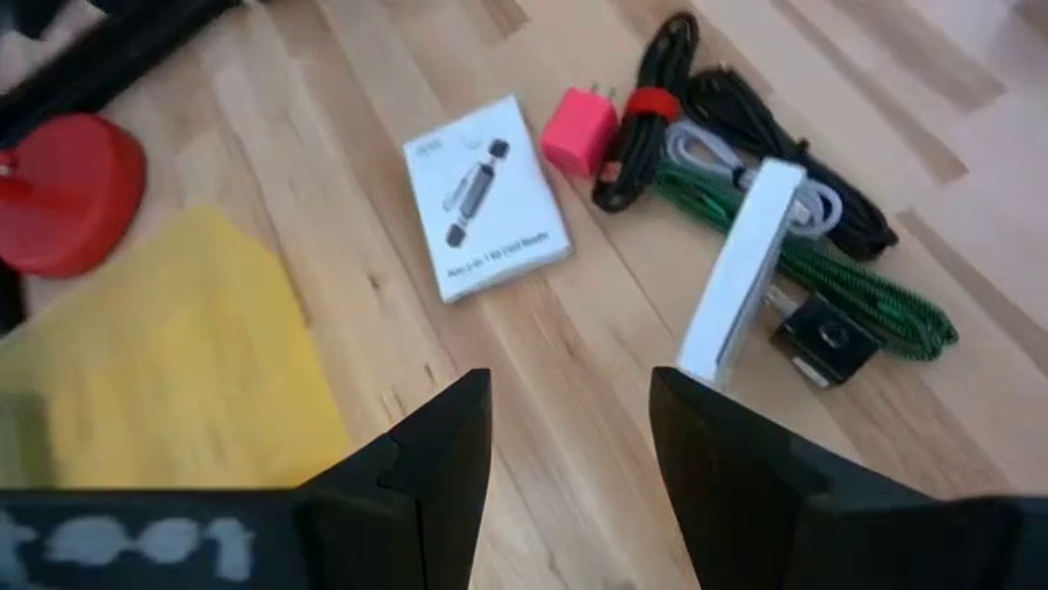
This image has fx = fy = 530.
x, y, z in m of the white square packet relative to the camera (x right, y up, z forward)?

(-0.025, 0.067, 0.339)

